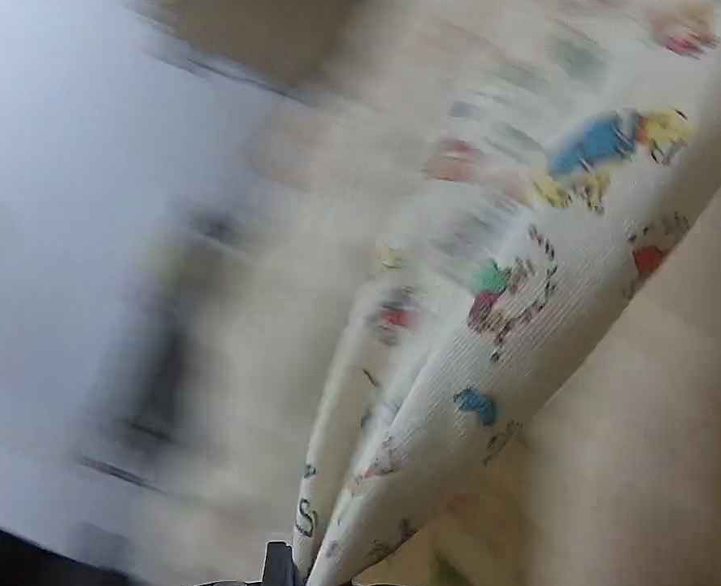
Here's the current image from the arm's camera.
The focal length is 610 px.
What distance is the spot at <258, 525> from the camera at, in mm? No need to be exact. Reply in plain English. The distance from the camera to the spot at <258, 525> is 392 mm.
Tell me how far into the scene the spot at <431, 486> sits, measured from the camera. Measure in mm. No need to be exact. Reply in plain English. Measured from the camera, the spot at <431, 486> is 98 mm away.
Order the spot at <113, 406> and the spot at <299, 320> by distance to the camera: which is closest? Reply in plain English. Of the spot at <113, 406> and the spot at <299, 320>, the lower depth value goes to the spot at <299, 320>.
Kindly provide the distance between the spot at <113, 406> and the spot at <299, 320>. Measure in mm. No need to be exact. Reply in plain English. Measured point to point, the spot at <113, 406> and the spot at <299, 320> are 315 mm apart.
Depth difference? the spot at <110, 393> vs. the spot at <232, 450>. Measure in mm. No need to be exact. Reply in plain English. With the spot at <232, 450> set to zero depth, the spot at <110, 393> sits at 188 mm.
